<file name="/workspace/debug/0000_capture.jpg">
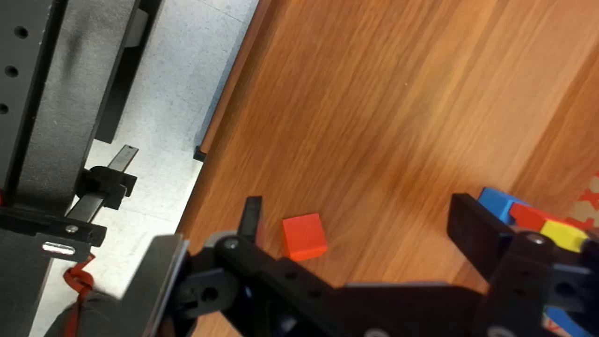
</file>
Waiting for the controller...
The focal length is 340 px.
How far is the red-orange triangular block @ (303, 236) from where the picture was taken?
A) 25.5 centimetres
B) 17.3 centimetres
A
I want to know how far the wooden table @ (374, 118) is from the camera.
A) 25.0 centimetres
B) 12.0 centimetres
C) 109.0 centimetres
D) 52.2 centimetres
A
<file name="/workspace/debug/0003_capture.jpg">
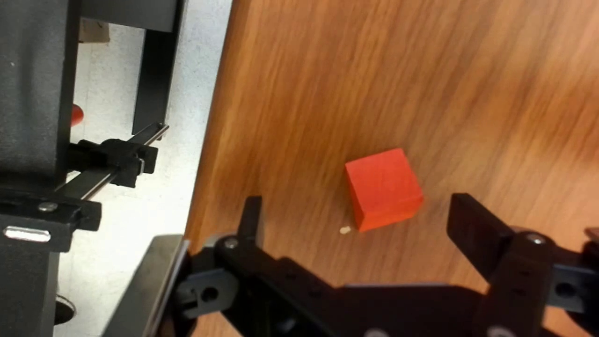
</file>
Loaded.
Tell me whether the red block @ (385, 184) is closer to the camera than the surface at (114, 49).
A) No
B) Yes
B
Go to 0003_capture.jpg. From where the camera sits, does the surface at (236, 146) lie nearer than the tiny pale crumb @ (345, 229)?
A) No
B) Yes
B
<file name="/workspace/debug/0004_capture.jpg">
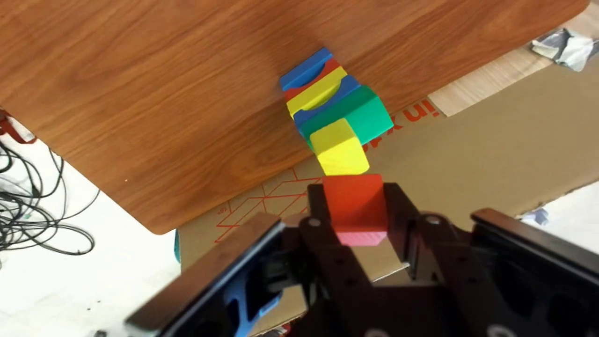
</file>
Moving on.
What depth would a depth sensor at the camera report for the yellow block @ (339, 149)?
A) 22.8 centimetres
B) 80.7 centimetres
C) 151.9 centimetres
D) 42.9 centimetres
A
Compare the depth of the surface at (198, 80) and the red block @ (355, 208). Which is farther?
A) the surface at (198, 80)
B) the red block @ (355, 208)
A
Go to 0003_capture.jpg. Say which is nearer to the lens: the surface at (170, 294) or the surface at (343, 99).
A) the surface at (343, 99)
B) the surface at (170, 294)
B
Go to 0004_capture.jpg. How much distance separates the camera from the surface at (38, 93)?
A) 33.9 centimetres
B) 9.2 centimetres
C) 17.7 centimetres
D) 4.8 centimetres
A
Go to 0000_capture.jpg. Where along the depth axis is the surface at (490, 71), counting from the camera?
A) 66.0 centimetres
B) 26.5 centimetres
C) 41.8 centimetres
B
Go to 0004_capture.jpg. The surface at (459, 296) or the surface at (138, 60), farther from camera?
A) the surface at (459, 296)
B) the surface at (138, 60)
B
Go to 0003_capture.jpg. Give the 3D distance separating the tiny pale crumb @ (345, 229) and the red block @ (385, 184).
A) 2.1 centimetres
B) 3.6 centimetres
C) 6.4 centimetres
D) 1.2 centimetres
B
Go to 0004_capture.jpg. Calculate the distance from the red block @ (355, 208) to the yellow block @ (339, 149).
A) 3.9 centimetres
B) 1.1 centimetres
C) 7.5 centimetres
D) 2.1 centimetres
C
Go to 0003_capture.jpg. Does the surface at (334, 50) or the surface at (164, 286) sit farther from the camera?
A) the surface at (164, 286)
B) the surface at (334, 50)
B
